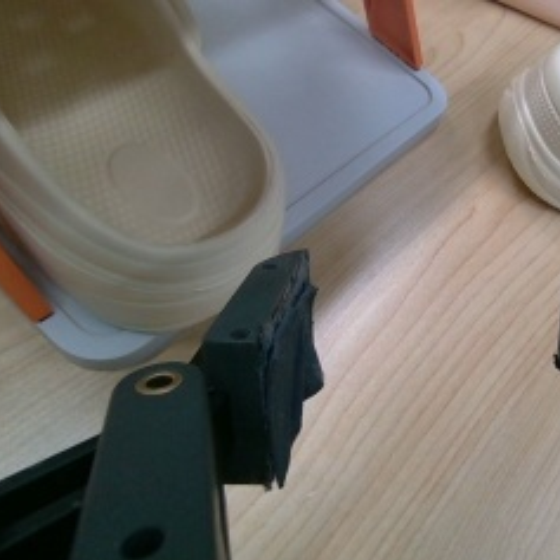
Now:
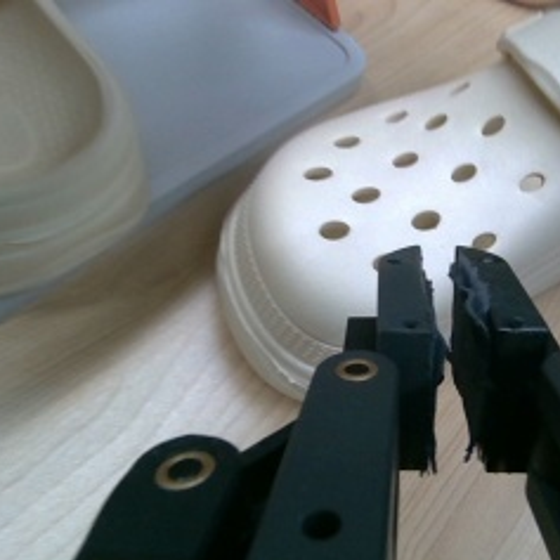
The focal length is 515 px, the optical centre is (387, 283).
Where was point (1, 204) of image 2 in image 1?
[197, 258]
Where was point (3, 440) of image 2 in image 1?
hidden
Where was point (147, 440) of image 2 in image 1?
hidden
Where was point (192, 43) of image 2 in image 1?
[294, 86]
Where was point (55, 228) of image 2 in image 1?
[231, 275]
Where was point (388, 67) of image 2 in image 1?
[463, 100]
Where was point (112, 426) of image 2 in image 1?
hidden
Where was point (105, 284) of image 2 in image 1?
hidden
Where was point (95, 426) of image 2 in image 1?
hidden
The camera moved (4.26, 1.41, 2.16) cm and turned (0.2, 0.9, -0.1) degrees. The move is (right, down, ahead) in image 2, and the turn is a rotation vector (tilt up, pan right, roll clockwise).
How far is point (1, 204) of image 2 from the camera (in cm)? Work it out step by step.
In image 1: (197, 258)
Lens distortion: small
Corrected for the turn = (197, 258) rotated by (-0.2, -0.9, 0.1) degrees = (188, 259)
Shift in x = 188 - 1 = 187 px
Pixels from centre = 188 - 387 = -199 px
Depth = (focal length * move right - pixels from centre * move ahead) / shift = (515 * 4.26 - (-199) * 2.16) / 187 = (2193.9 - (-429.84)) / 187 = 2623.74 / 187 = 14.0 cm
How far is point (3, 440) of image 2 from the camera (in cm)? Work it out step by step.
In image 1: hidden, so can't triangulate
Estimated depth ≈ 16.2 cm
